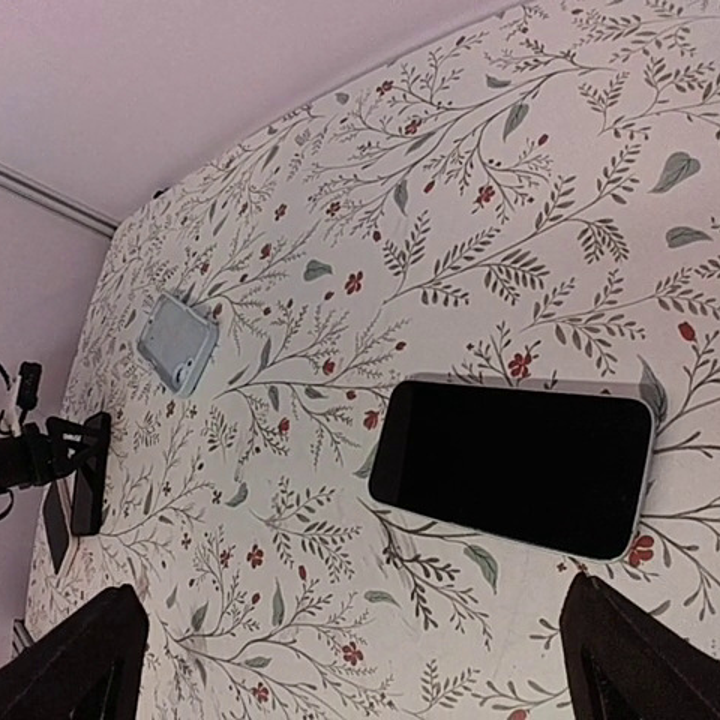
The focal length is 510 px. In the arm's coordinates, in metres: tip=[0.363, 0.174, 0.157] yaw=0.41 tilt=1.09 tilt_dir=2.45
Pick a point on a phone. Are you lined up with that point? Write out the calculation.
Phone: at (540, 468)
Where the gripper would land if lowered straight down: (573, 591)
Offset right in the picture ≈ -0.005 m
Offset up in the picture ≈ 0.057 m
Picture right, in the arm's axes = (cos(yaw), sin(yaw)) = (cos(0.41), sin(0.41)) = (0.917, 0.399)
Picture up, in the arm's axes = (-sin(yaw), cos(yaw)) = (-0.399, 0.917)
Move = offset right * picture right + offset up * picture up = -0.005 * (0.917, 0.399) + 0.057 * (-0.399, 0.917) = (-0.027, 0.050) m
Goal = tip + move = (0.363, 0.174) + (-0.027, 0.050) = (0.336, 0.224) m
Length of the move = sqrt((-0.027)^2 + 0.050^2) = 0.057 m
Lined up (within 0.02 m)? 0.057 >= 0.02, so no
